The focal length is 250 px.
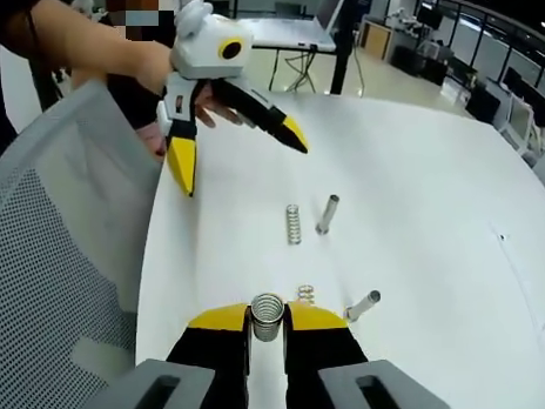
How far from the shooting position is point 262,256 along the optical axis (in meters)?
0.272

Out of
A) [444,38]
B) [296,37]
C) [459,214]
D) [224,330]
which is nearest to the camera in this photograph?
[224,330]

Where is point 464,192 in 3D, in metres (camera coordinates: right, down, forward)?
(0.389, -0.021, 0.393)

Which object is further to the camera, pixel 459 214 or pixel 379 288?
pixel 459 214

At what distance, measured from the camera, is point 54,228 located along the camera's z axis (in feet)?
0.564

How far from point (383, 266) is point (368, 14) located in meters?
6.168

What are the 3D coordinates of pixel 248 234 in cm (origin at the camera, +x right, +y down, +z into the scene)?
(-2.8, 3.5, 29.0)

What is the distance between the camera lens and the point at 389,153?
1.447ft

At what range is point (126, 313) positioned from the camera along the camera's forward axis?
0.229 metres

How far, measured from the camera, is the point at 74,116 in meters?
0.202

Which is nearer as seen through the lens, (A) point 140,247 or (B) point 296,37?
(A) point 140,247

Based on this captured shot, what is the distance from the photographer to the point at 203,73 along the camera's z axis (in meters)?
0.220

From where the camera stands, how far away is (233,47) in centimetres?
20.7

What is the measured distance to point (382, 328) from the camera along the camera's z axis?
22.2 centimetres

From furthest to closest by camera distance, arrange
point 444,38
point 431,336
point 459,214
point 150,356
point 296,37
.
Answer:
point 444,38 > point 296,37 > point 459,214 > point 431,336 > point 150,356

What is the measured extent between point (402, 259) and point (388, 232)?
4.4 centimetres

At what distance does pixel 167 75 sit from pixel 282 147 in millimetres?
240

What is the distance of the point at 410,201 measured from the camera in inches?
14.00

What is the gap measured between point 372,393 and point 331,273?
22.1 centimetres

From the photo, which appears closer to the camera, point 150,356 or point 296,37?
point 150,356

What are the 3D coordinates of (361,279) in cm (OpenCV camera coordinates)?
(10.1, 8.5, 26.2)

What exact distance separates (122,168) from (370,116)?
53.0 cm

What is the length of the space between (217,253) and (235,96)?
177mm
